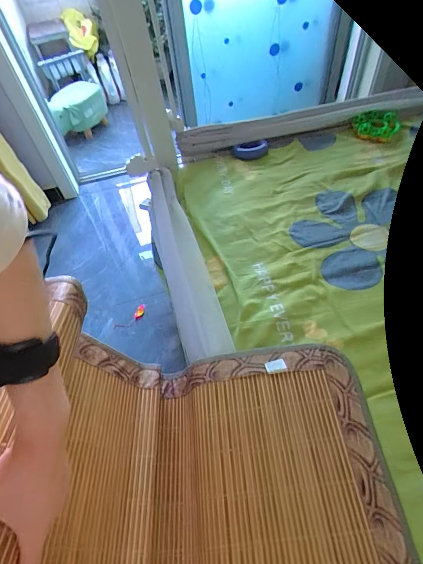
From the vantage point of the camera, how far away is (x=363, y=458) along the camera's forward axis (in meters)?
0.542

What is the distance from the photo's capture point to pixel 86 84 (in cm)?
212.5

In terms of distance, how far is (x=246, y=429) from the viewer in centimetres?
59.8

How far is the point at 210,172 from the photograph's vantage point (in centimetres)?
105.8

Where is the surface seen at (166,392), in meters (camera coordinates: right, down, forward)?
(-0.098, 0.239, 0.712)

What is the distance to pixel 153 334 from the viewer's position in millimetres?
1292

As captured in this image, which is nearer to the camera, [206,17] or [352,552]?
[352,552]

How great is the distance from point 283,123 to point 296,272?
23.55 inches

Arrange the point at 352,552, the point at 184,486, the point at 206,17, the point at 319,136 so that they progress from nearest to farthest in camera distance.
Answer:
the point at 352,552 < the point at 184,486 < the point at 319,136 < the point at 206,17

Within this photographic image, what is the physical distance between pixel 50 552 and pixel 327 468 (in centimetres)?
41.1

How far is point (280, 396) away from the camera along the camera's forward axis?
61.4 centimetres

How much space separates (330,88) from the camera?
7.460 feet

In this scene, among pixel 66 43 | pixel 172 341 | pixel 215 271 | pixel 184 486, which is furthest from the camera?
pixel 66 43

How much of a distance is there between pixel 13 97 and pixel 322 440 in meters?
1.801

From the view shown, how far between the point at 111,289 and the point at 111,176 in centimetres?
81.1

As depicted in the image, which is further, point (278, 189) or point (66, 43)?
point (66, 43)

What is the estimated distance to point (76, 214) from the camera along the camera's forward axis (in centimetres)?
176.7

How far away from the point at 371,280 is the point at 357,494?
17.34 inches

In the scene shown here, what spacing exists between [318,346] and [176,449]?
13.32 inches

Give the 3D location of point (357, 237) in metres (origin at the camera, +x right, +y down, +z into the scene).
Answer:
(0.377, -0.114, 0.846)

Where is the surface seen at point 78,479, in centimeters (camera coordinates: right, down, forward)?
(-19.3, 28.8, 47.6)

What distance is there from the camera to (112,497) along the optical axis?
504 millimetres

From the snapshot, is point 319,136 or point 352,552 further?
point 319,136
